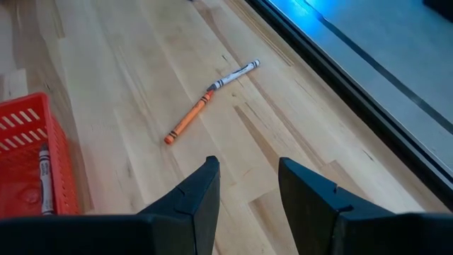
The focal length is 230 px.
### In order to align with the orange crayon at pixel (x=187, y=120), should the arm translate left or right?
Confirmed: left.

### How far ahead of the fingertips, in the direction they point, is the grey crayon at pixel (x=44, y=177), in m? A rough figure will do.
0.09m from the fingertips.

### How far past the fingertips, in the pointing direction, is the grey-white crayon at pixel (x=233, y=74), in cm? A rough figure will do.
Something like 23cm.

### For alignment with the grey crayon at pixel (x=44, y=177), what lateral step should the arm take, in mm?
194mm to the left, more or less.

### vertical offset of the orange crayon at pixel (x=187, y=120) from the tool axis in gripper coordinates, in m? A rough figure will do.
Go 0.03m down.

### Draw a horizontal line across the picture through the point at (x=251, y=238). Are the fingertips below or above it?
The fingertips appear above the point at (x=251, y=238) in the picture.

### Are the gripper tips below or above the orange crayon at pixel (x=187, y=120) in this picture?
In the picture, the gripper tips are below the orange crayon at pixel (x=187, y=120).

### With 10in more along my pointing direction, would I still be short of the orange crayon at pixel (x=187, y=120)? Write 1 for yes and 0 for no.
0

